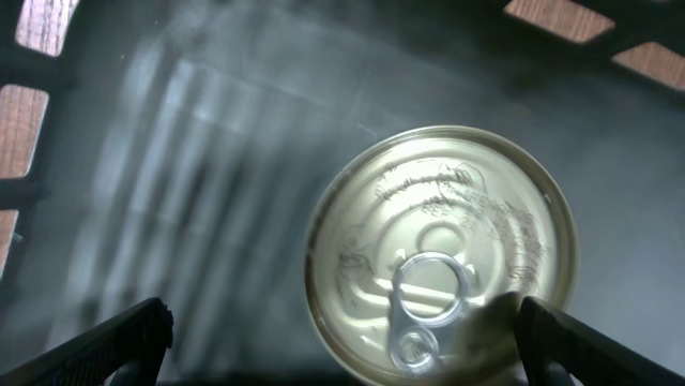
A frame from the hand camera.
How far is the metal can @ (443, 229) from the end of the gripper fingers? A rough figure will do.
about 5 cm
